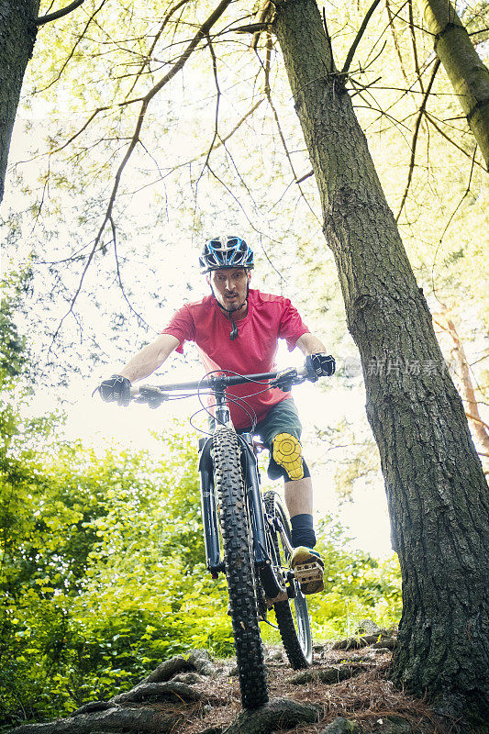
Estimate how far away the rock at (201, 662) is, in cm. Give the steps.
Edge pixels: (192, 649), (212, 674)
Real size ≈ 18.7 cm
Size in pixels = √((212 − 192)² + (674 − 649)²) = 32 px
Focal length ≈ 550 px
Distance = focal length × real size ÷ size in pixels = 550 × 18.7 ÷ 32 = 321.4 cm
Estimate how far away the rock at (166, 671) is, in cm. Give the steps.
Edge pixels: (138, 683), (190, 662)
Real size ≈ 32.5 cm
Size in pixels = √((190 − 138)² + (683 − 662)²) = 56 px
Distance = focal length × real size ÷ size in pixels = 550 × 32.5 ÷ 56 = 319.2 cm
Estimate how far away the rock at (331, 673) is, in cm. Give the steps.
Edge pixels: (289, 679), (364, 670)
Real size ≈ 35.1 cm
Size in pixels = √((364 − 289)² + (679 − 670)²) = 76 px
Distance = focal length × real size ÷ size in pixels = 550 × 35.1 ÷ 76 = 254.0 cm
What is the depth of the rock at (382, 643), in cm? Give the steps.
Edge pixels: (373, 644), (395, 646)
Real size ≈ 13.1 cm
Size in pixels = √((395 − 373)² + (646 − 644)²) = 22 px
Distance = focal length × real size ÷ size in pixels = 550 × 13.1 ÷ 22 = 327.5 cm
